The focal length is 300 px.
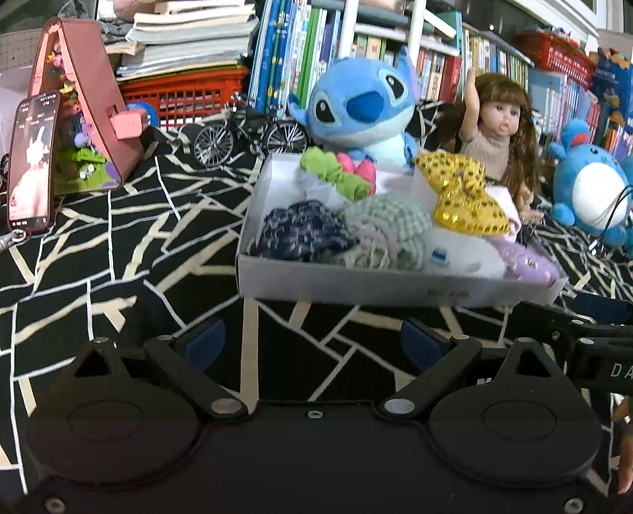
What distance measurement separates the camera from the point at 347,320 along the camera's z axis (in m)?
0.19

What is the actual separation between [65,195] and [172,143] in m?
0.18

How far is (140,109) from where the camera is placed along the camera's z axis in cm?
31.2

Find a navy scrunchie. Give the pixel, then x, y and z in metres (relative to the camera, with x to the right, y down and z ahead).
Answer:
(305, 231), at (-0.006, -0.012, 0.196)

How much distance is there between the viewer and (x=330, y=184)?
0.907 feet

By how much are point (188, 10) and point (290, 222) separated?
40.1 cm

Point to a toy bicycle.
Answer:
[249,131]

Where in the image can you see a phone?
(34, 162)

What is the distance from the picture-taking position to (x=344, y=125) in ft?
1.13

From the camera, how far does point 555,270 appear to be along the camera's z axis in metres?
0.21

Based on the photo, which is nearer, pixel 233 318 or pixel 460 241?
pixel 233 318

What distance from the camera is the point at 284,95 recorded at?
412 mm

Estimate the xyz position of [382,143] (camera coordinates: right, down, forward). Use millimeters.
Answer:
(90, -141, 369)

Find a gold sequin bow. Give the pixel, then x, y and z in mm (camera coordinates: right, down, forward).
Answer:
(463, 194), at (140, -52, 251)

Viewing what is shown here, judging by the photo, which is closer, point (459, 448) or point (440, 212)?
point (459, 448)

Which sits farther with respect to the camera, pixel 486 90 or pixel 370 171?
pixel 486 90

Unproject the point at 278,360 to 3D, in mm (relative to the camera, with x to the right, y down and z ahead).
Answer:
(-21, 64, 161)

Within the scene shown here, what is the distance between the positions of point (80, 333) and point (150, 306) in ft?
0.18

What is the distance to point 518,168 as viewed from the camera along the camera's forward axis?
0.39 m

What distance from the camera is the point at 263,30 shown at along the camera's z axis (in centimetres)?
35.0

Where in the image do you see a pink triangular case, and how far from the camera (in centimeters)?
(87, 107), 23.9 centimeters

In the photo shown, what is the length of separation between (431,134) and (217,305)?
0.46 metres

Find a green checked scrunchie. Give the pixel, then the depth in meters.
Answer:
[392, 218], 0.218 meters
